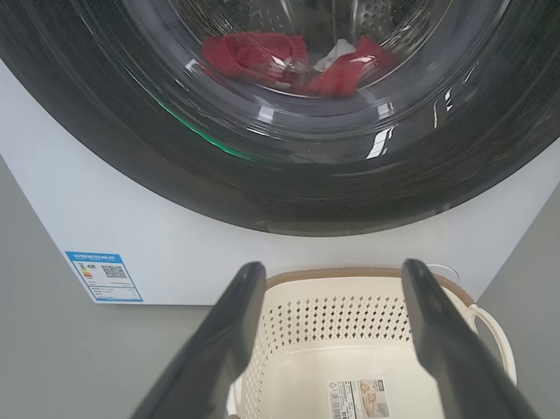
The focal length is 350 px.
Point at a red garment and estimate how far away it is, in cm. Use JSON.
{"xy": [334, 84], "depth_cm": 37.4}
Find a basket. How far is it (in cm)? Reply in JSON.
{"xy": [334, 400], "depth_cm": 45.8}
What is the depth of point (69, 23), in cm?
24.1
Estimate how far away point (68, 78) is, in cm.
25.6
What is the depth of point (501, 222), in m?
0.433
